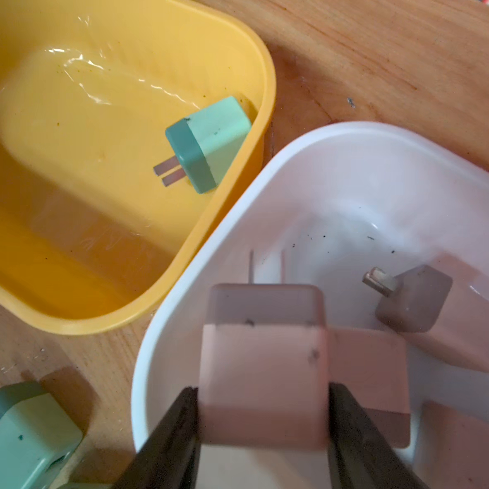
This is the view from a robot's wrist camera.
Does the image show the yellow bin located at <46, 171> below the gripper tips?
no
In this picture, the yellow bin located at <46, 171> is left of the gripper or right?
left
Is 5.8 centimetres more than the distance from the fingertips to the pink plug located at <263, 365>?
yes
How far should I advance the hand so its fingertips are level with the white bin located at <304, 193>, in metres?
0.087
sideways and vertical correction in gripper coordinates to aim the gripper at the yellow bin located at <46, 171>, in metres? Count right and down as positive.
-0.163, -0.039
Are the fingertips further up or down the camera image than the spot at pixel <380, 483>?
up
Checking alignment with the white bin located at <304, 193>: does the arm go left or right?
right
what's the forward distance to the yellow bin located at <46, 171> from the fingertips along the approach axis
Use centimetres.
14.4
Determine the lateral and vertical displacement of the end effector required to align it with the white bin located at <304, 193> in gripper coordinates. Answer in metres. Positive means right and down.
0.022, -0.041
